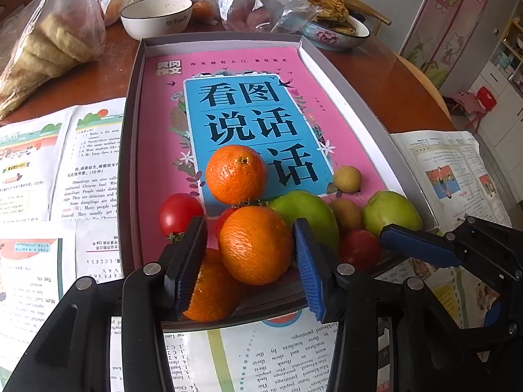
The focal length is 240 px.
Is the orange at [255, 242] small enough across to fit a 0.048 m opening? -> Yes.
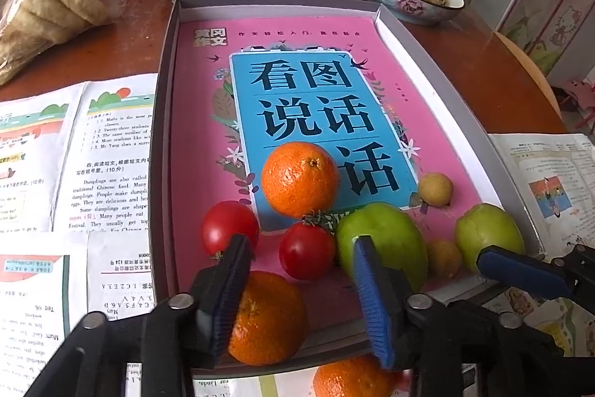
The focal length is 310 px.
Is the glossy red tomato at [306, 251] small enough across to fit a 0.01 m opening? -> No.
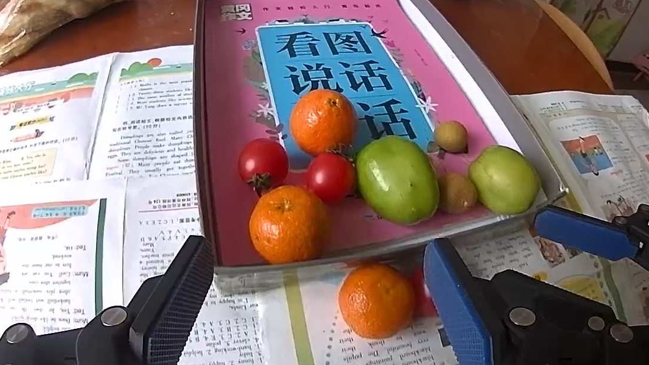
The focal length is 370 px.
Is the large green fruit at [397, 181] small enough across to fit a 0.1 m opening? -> Yes.
